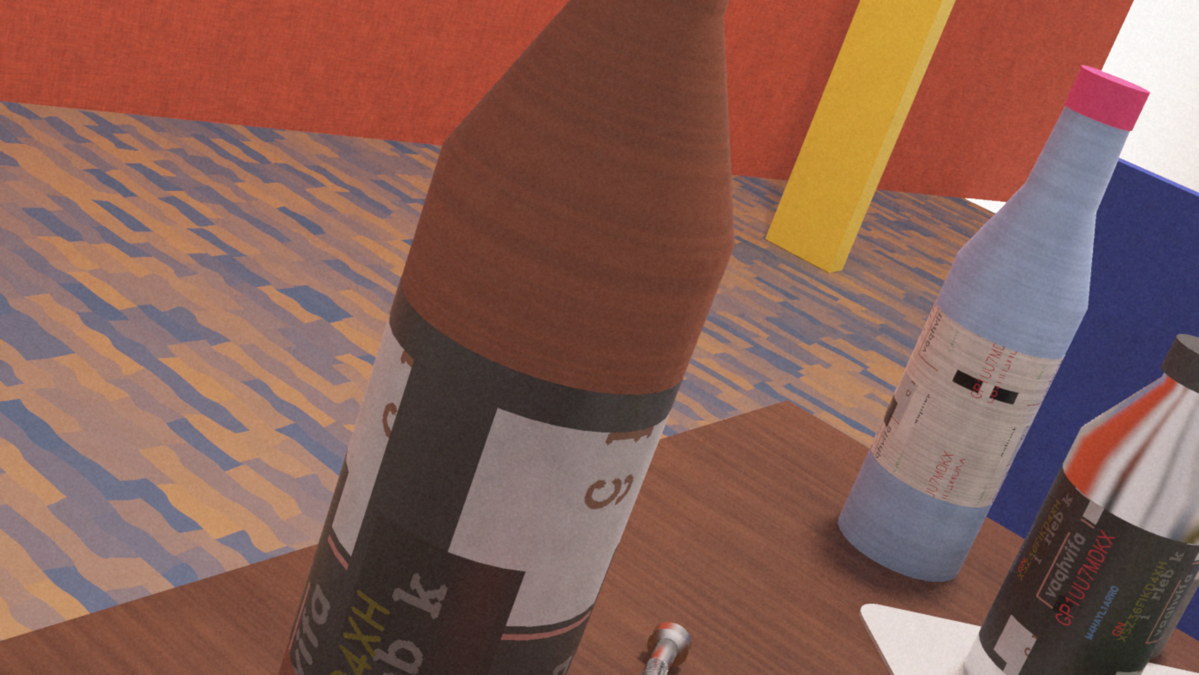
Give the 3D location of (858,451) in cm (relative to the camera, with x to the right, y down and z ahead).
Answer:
(13.6, 6.0, 79.9)

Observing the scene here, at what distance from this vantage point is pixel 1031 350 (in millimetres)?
642

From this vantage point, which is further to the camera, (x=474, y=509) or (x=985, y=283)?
(x=985, y=283)

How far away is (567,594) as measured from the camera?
0.384 m

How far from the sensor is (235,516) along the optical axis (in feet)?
6.083

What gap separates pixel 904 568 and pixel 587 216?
0.390 metres

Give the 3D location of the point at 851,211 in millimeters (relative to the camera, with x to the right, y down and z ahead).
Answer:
(618, -309, 3718)

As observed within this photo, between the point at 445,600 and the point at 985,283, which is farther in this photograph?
the point at 985,283

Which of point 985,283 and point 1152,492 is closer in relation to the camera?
point 1152,492

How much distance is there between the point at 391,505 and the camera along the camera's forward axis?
37.2 centimetres

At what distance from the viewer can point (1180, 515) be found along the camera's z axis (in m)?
0.550

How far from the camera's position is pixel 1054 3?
5.029m

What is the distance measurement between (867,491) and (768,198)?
11.980 feet

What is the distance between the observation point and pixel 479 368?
0.354m

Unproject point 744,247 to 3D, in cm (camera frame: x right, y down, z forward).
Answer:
(35.7, -22.0, 373.3)

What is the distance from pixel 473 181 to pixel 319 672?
0.455 ft

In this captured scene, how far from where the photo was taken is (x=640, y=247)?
342mm

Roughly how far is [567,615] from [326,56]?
3.083 meters

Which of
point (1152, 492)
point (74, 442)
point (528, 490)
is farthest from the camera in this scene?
point (74, 442)

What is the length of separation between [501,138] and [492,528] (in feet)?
0.306

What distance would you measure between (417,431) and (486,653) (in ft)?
0.199

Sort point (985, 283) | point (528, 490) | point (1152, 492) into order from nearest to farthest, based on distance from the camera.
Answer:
point (528, 490) < point (1152, 492) < point (985, 283)

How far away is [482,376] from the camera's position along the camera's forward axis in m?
0.354
